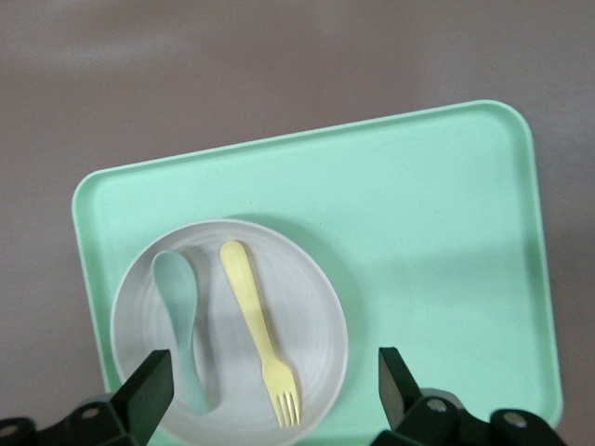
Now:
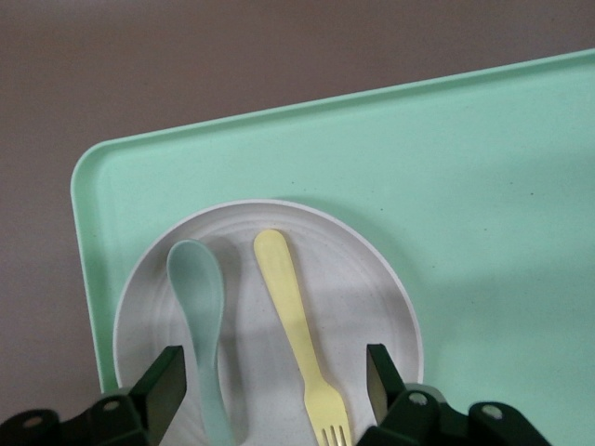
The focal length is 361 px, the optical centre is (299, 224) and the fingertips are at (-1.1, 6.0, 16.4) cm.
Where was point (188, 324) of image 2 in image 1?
[169, 315]
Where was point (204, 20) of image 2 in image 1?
[176, 70]
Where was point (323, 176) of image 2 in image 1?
[274, 197]
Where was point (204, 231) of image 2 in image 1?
[180, 242]
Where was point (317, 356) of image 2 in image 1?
[271, 339]
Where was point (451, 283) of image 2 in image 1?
[374, 282]
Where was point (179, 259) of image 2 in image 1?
[161, 266]
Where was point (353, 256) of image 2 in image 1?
[297, 262]
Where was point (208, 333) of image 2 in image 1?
[185, 321]
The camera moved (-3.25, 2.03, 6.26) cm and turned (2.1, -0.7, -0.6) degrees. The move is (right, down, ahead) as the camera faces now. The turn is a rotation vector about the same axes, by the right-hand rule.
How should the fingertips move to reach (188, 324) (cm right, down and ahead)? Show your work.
Same point in image 1: (169, 315)
Lens distortion: small
With the camera's turn undone = (169, 315) rotated by (-2.1, 0.7, 0.6) degrees = (172, 327)
Disparity in x = 172 - 188 = -16 px
Pixels from centre = 172 - 299 = -127 px
Depth = (focal length * move right - pixels from centre * move ahead) / disparity = (361 * (-3.25) - (-127) * 6.26) / (-16) = (-1173.25 - (-795.02)) / (-16) = -378.23 / (-16) = 23.6 cm
Right of the camera = (x - centre x) * depth / focal length = (188 - 299) * 23.6 / 361 = -7.3 cm
Down from the camera = (y - centre y) * depth / focal length = (324 - 224) * 23.6 / 361 = 6.5 cm
Offset = (right, down, depth) - fingertips = (-7.3, 6.5, 23.6) - (-1.1, 6.0, 16.4) = (-6.2, 0.5, 7.2) cm
Between the fingers? no
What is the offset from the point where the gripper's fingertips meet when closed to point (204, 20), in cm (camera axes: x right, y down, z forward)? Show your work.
Same point in image 1: (176, 70)
Lens distortion: small
With the camera's turn undone = (176, 70) rotated by (-2.1, 0.7, 0.6) degrees = (184, 85)
Disparity in y = 85 - 20 = 65 px
Pixels from centre = 85 - 224 = -139 px
Depth = (focal length * move down - pixels from centre * move ahead) / disparity = (361 * 2.03 - (-139) * 6.26) / 65 = (732.83 - (-870.14)) / 65 = 1602.97 / 65 = 24.7 cm
Right of the camera = (x - centre x) * depth / focal length = (204 - 299) * 24.7 / 361 = -6.5 cm
Down from the camera = (y - centre y) * depth / focal length = (20 - 224) * 24.7 / 361 = -14.0 cm
Offset = (right, down, depth) - fingertips = (-6.5, -14.0, 24.7) - (-1.1, 6.0, 16.4) = (-5.4, -20.0, 8.3) cm
Between the fingers? no
